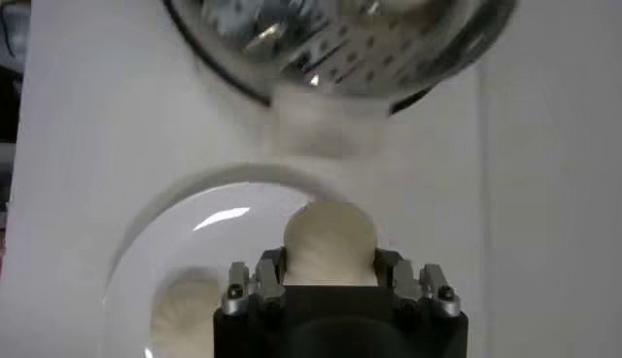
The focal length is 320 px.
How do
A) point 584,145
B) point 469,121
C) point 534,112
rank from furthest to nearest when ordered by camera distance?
point 469,121, point 534,112, point 584,145

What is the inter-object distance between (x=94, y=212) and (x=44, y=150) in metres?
0.094

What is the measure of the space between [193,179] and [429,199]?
0.350m

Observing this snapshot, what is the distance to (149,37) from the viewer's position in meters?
0.418

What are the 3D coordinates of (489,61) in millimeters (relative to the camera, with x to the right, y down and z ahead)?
(303, -205, 547)

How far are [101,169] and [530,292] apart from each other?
1.765ft

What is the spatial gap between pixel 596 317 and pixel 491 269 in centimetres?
14.0

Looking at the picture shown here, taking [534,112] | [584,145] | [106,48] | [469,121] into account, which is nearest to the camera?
[584,145]

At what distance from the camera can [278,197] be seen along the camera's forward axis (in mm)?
434

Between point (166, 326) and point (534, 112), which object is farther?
point (534, 112)

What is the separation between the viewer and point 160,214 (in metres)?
0.379

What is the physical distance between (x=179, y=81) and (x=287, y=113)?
0.149 metres

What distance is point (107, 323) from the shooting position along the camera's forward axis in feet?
1.198

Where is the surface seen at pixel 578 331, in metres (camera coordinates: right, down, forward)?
(0.265, 0.151, 0.316)

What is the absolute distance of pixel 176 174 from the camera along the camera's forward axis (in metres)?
0.411

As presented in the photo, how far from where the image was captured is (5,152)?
2.441 ft

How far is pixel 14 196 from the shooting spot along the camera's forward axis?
367 millimetres

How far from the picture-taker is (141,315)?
1.245 feet

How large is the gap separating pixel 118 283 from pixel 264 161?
228 mm

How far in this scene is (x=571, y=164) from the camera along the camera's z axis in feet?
1.195

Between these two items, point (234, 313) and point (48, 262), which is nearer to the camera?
point (234, 313)

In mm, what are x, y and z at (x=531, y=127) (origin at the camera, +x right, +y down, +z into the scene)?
(303, -73, 442)

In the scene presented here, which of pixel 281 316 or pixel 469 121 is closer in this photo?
pixel 281 316
